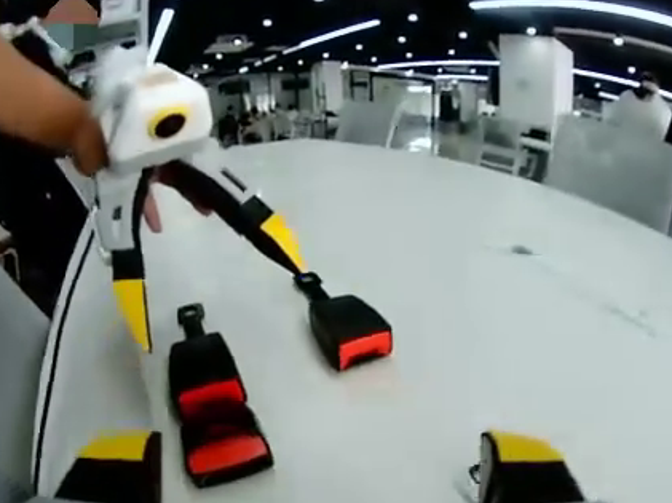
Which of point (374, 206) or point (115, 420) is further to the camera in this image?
point (374, 206)

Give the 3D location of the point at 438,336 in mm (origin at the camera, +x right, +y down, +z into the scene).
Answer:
(91, 73, 283)

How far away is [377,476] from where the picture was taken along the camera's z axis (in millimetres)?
163

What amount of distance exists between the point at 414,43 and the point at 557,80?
9.143 feet

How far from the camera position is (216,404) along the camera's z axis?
0.185 meters

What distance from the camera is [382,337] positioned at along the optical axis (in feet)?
0.819

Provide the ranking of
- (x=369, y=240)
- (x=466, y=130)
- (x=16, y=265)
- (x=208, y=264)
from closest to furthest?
(x=208, y=264) < (x=369, y=240) < (x=16, y=265) < (x=466, y=130)

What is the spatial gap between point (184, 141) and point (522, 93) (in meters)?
5.092

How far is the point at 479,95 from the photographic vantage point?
189.66 inches

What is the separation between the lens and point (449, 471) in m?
0.163

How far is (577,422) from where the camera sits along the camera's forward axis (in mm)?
181

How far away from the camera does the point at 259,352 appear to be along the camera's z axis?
265 mm

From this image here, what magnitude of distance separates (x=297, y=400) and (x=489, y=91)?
5.791m

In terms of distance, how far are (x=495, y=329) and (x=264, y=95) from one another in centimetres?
633.0

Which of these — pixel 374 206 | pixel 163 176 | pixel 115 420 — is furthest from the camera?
pixel 374 206

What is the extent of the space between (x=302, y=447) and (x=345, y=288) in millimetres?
196

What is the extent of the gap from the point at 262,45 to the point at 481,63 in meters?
3.861

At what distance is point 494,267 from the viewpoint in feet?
1.317

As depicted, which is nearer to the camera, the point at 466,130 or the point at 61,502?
the point at 61,502

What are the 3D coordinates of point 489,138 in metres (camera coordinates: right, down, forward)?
(1.524, -1.148, 2.990)

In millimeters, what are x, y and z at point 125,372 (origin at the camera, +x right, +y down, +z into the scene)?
(-177, 99, 231)

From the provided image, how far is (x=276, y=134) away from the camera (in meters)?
5.695

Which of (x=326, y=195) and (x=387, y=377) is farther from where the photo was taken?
(x=326, y=195)
